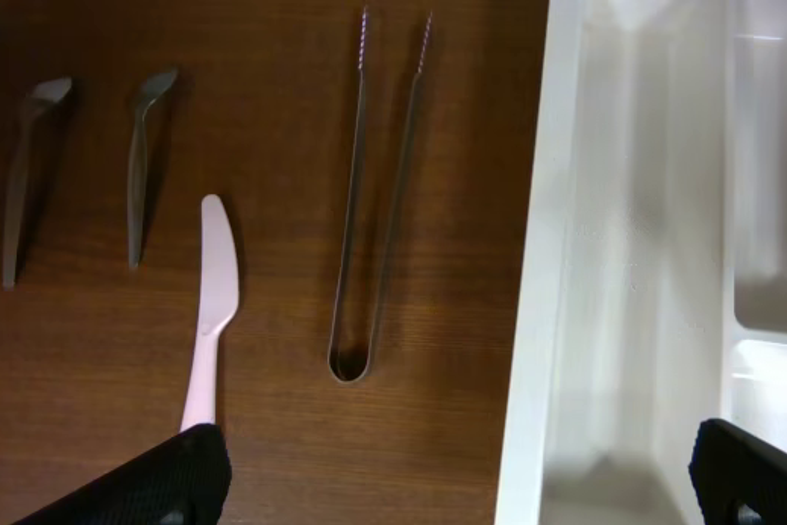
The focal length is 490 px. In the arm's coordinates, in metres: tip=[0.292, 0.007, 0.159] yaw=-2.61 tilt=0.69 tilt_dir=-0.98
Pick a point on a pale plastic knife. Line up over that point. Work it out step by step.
Pale plastic knife: at (217, 275)
Spot straight below the gripper: (475, 414)
Offset right in the picture ≈ -0.146 m
Offset up in the picture ≈ 0.074 m
Picture right, in the arm's axes = (cos(yaw), sin(yaw)) = (cos(-2.61), sin(-2.61)) = (-0.862, -0.507)
Picture up, in the arm's axes = (-sin(yaw), cos(yaw)) = (0.507, -0.862)
Move = offset right × picture right + offset up × picture up = -0.146 × (-0.862, -0.507) + 0.074 × (0.507, -0.862) = (0.163, 0.010) m
Target = tip + move = (0.292, 0.007) + (0.163, 0.010) = (0.455, 0.017) m
Length of the move = √(0.163² + 0.010²) = 0.163 m
Lined up to begin with (within 0.02 m)? 0.163 ≥ 0.02, so no
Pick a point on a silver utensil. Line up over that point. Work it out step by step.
Silver utensil: at (49, 91)
Spot straight below the gripper: (475, 414)
Offset right in the picture ≈ -0.266 m
Offset up in the picture ≈ 0.190 m
Picture right, in the arm's axes = (cos(yaw), sin(yaw)) = (cos(-2.61), sin(-2.61)) = (-0.862, -0.507)
Picture up, in the arm's axes = (-sin(yaw), cos(yaw)) = (0.507, -0.862)
Move = offset right × picture right + offset up × picture up = -0.266 × (-0.862, -0.507) + 0.190 × (0.507, -0.862) = (0.326, -0.029) m
Target = tip + move = (0.292, 0.007) + (0.326, -0.029) = (0.618, -0.022) m
Length of the move = √(0.326² + (-0.029)²) = 0.327 m
Lined up to begin with (within 0.02 m)? 0.327 ≥ 0.02, so no
